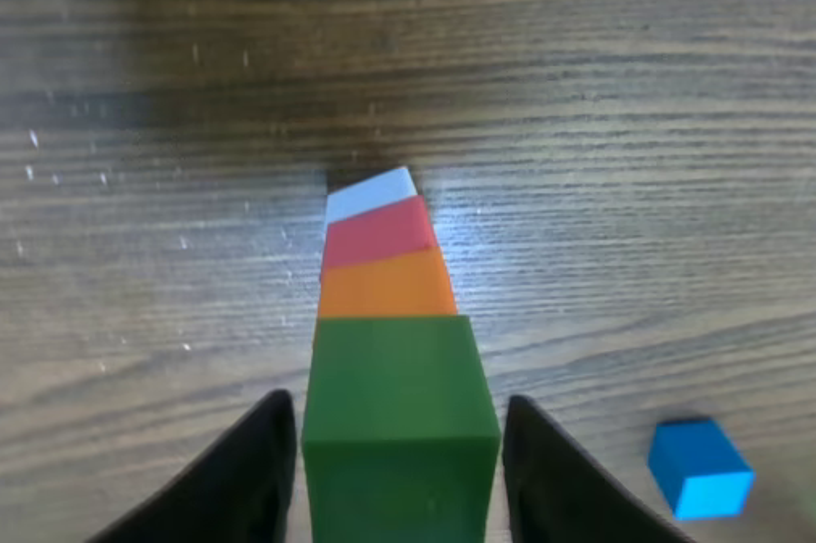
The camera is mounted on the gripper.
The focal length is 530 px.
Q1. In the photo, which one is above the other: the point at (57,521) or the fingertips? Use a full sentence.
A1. The fingertips appear above the point at (57,521) in the photo.

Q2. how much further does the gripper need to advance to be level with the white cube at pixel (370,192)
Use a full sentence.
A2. In the gripper's forward direction, the gap from the tips to the white cube at pixel (370,192) measures 6.6 centimetres.

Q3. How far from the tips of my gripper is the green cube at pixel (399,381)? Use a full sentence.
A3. From the fingertips, the distance to the green cube at pixel (399,381) comes to 2.4 centimetres.

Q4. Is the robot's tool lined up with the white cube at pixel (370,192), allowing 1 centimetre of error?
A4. no

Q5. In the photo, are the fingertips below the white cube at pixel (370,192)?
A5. Yes.

